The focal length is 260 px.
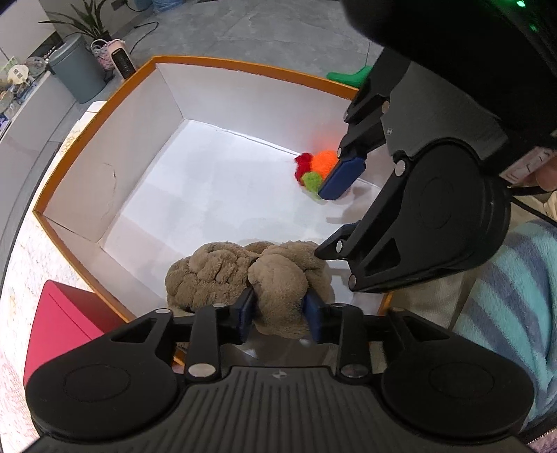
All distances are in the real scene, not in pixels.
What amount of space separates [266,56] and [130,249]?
1055mm

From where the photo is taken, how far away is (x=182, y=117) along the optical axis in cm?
29.3

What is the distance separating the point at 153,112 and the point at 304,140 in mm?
175

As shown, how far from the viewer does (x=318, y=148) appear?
9.61 inches

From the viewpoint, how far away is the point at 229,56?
975mm

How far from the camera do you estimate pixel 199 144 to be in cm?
27.8

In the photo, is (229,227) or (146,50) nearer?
(229,227)

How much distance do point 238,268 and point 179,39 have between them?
1.597 m

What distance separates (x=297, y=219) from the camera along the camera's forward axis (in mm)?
240

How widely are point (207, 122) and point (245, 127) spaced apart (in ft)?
0.185

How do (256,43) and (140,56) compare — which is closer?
(256,43)

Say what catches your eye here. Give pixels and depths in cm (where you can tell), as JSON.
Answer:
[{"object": "small heater", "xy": [122, 59], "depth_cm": 87.7}, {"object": "orange-rimmed white box", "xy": [104, 115], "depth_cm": 19.3}, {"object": "toy", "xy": [320, 166], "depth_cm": 23.7}, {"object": "red box", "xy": [66, 324], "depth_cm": 10.9}, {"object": "grey bin", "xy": [77, 70]}]

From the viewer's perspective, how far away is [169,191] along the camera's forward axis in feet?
0.857

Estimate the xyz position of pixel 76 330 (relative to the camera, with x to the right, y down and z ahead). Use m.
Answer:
(-0.117, 0.055, 0.108)

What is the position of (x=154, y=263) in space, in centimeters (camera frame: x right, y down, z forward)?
(-12.5, 2.9, 23.6)

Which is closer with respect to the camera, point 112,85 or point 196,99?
point 196,99

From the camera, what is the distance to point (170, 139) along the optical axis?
28.7 cm

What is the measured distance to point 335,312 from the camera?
0.334 feet
